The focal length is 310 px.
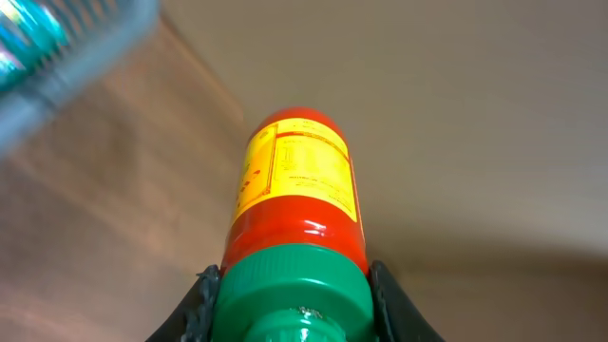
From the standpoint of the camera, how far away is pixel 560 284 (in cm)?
87.1

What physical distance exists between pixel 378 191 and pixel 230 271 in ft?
2.684

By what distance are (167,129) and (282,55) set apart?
0.871 ft

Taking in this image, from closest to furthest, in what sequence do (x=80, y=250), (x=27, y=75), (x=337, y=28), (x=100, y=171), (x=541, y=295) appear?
1. (x=27, y=75)
2. (x=80, y=250)
3. (x=100, y=171)
4. (x=337, y=28)
5. (x=541, y=295)

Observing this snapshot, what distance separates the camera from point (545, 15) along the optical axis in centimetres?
43.8

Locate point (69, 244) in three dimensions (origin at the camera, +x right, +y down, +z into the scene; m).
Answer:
(-0.331, 0.103, 0.429)

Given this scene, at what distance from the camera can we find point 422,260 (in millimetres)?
1114

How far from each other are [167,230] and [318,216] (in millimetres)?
519

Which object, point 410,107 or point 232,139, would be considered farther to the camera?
point 232,139

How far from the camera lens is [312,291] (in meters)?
0.073

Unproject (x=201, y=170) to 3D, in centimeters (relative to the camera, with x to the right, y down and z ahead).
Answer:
(-20.8, -0.2, 62.0)

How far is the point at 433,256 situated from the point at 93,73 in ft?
3.519

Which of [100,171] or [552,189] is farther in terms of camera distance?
[552,189]

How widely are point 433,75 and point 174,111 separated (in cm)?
49.2

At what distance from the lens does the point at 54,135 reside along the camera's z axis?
44.2 cm

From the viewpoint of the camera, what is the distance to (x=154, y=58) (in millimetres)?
588

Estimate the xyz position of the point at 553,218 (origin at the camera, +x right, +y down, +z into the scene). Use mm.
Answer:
(610, 114, 750)

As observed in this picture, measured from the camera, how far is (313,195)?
99 millimetres

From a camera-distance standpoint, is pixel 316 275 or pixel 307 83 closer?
pixel 316 275

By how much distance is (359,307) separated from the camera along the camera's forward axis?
75mm

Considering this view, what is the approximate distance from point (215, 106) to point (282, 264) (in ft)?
2.143

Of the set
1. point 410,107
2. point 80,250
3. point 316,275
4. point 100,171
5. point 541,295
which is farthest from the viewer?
point 541,295

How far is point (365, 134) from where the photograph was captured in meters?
0.716
